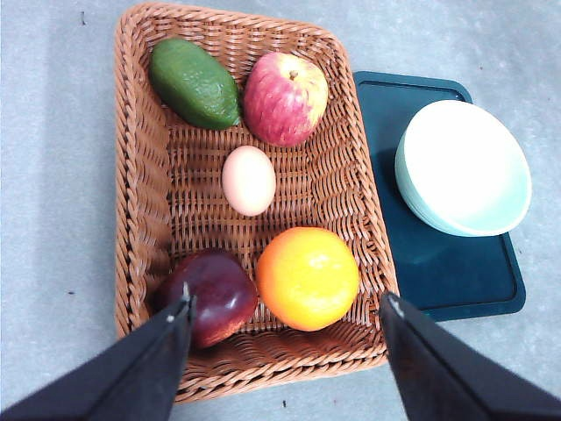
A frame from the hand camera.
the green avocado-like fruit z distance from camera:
12.3 inches.
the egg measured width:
1.7 inches.
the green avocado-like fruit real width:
2.1 inches.
